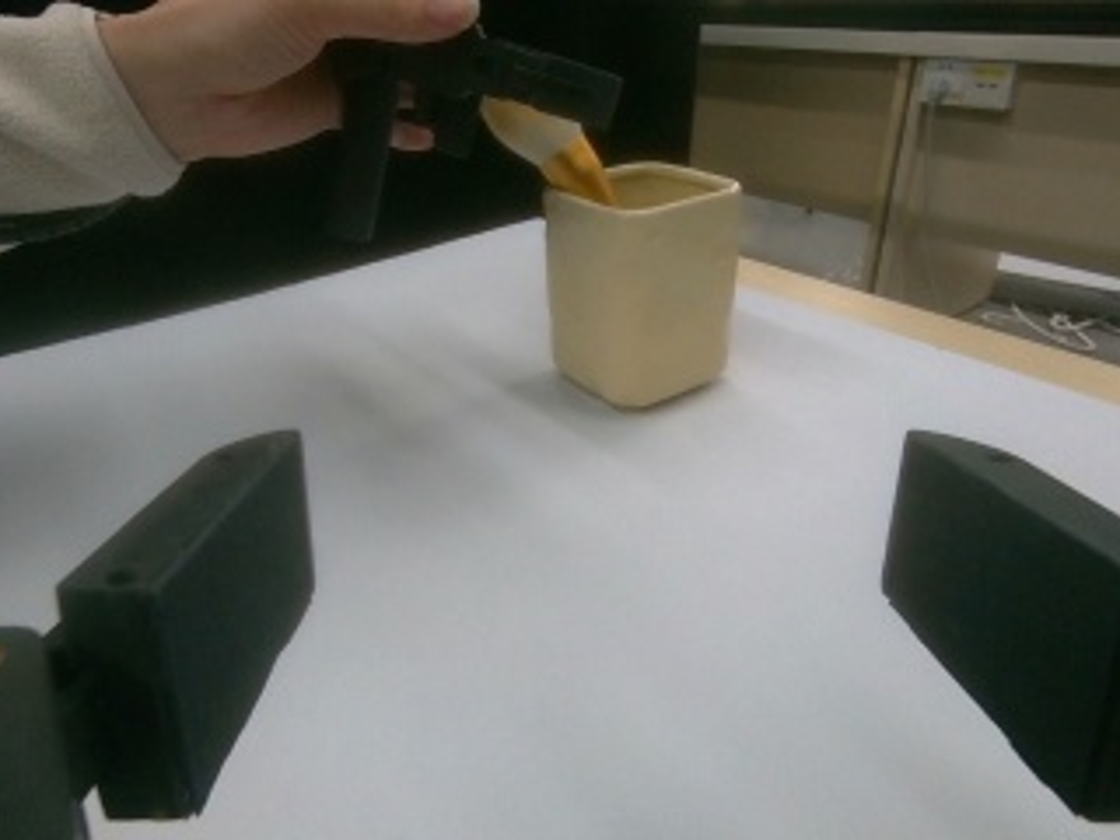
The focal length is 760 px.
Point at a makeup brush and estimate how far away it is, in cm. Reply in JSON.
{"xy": [540, 138], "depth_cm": 37.3}
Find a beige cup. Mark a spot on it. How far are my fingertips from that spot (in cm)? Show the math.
Where the fingertips would meet: pixel (588, 464), depth ≈ 11.2 cm
Beige cup: pixel (645, 253), depth ≈ 36.0 cm
Ahead = object depth − fingertip depth = 36.0 − 11.2 = 24.8 cm
Right of the fingertips ≈ 4.7 cm
Down from the fingertips ≈ -8.5 cm
Total distance = √(ahead² + right² + down²) = √(24.8² + 4.7² + (-8.5)²) = 26.6 cm
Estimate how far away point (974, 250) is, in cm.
200.9
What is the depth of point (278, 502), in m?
0.086
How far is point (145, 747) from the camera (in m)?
0.065
